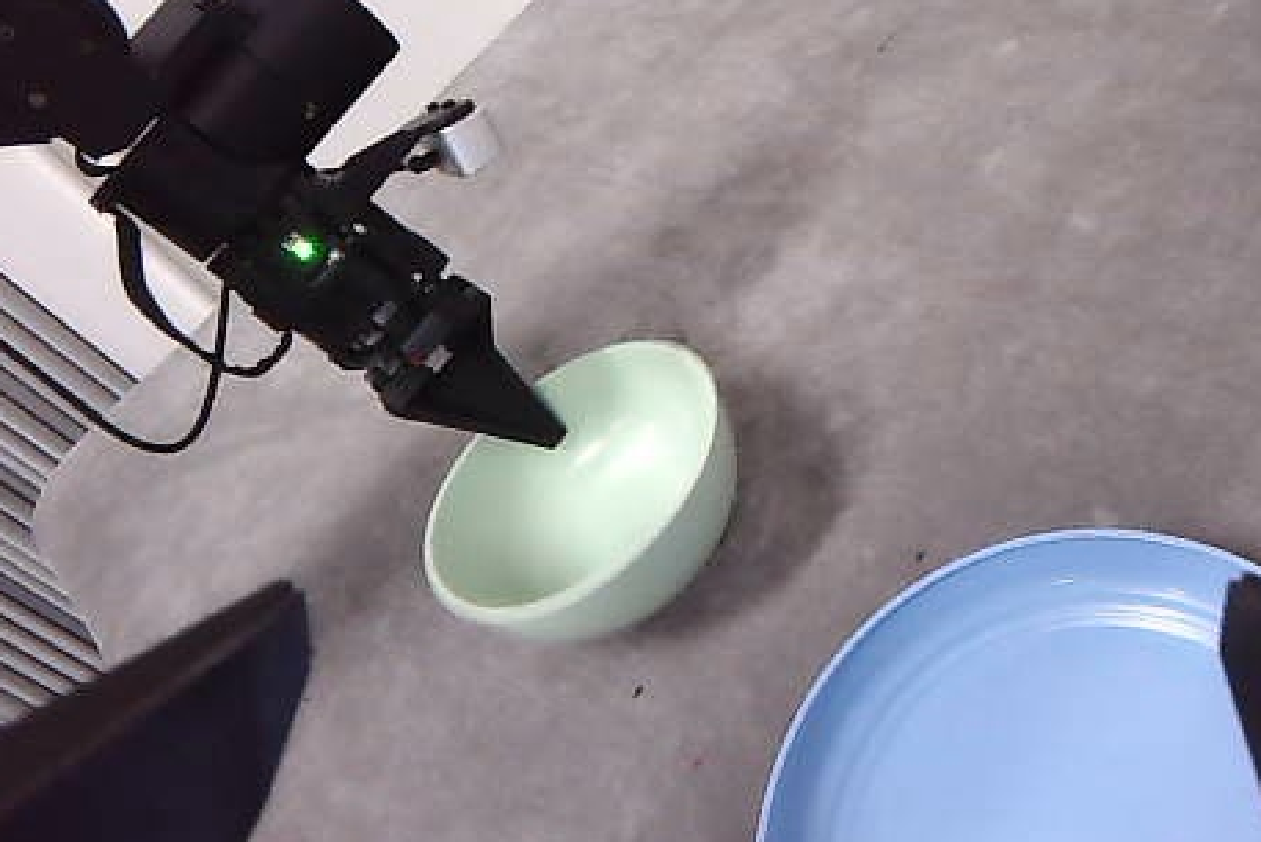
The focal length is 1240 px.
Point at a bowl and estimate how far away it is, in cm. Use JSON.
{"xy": [567, 542], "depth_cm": 53.3}
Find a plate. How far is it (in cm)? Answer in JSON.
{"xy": [1014, 793], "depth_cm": 38.6}
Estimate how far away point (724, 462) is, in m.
0.48
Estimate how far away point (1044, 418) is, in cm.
48.0
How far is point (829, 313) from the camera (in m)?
0.57
